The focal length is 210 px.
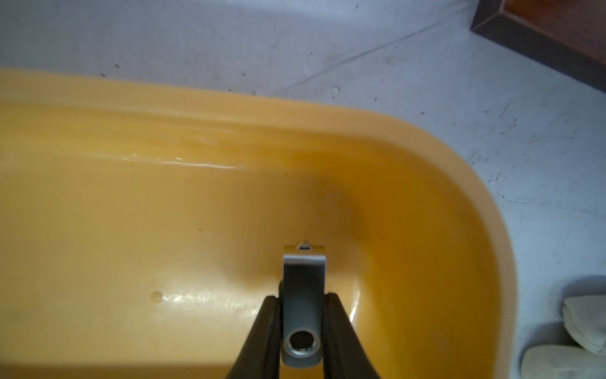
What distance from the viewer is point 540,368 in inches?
5.12

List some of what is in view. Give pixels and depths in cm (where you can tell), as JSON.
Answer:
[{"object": "storage box", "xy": [229, 111]}, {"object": "usb flash drive", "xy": [303, 285], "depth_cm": 7.7}]

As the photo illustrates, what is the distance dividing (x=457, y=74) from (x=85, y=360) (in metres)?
0.240

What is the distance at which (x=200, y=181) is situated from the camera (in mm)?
103

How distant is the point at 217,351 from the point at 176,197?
0.265ft

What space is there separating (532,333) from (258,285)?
182 millimetres

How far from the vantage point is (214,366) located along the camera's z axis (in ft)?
0.380

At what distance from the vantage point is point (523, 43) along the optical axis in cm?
11.1

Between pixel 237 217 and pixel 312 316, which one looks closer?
pixel 312 316

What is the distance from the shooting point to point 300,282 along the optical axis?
0.253 feet

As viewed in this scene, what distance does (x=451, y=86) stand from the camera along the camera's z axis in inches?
4.54

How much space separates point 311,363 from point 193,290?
7.1 centimetres

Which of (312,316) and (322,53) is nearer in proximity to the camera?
(312,316)

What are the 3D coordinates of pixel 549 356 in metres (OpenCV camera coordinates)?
(0.153, 0.097, 0.129)

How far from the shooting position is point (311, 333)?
0.075 m

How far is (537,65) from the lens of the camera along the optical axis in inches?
4.70

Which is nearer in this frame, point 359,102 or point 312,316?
point 312,316

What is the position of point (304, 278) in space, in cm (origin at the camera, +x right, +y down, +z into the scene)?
(0.2, 3.1, 7.7)
